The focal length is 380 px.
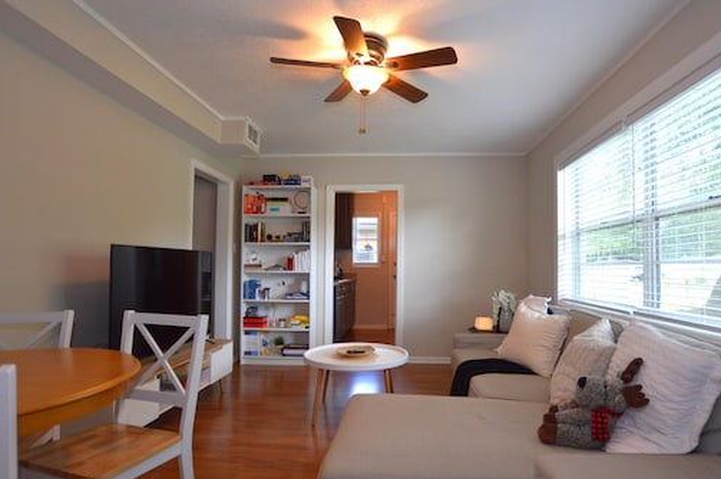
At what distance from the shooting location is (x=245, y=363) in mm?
4487

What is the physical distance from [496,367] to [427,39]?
218 centimetres

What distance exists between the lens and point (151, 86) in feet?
9.00

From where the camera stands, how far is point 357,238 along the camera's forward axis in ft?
24.1

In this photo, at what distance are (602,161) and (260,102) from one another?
9.08 ft

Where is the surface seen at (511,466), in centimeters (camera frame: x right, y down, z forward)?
(54, 81, 128)

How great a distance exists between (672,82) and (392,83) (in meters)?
1.55

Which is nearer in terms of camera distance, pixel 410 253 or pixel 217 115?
pixel 217 115

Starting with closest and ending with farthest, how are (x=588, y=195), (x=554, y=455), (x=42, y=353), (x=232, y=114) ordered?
(x=554, y=455) → (x=42, y=353) → (x=588, y=195) → (x=232, y=114)

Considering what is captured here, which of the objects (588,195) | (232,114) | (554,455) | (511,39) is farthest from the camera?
(232,114)

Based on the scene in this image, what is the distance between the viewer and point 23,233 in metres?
2.13

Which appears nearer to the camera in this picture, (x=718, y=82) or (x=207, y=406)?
(x=718, y=82)

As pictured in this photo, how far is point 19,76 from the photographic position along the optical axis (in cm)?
212

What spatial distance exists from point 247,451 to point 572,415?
191 centimetres

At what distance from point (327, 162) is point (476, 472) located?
156 inches

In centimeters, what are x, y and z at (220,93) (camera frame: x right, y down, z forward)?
(-112, -116, 321)

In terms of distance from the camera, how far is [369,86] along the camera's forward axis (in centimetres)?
236

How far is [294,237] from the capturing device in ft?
15.1

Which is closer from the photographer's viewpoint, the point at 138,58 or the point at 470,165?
the point at 138,58

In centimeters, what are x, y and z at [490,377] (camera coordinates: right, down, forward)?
(84, 89, 234)

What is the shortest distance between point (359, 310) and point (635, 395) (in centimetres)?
602

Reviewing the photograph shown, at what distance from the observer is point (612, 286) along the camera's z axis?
2584mm

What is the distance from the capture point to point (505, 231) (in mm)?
4477
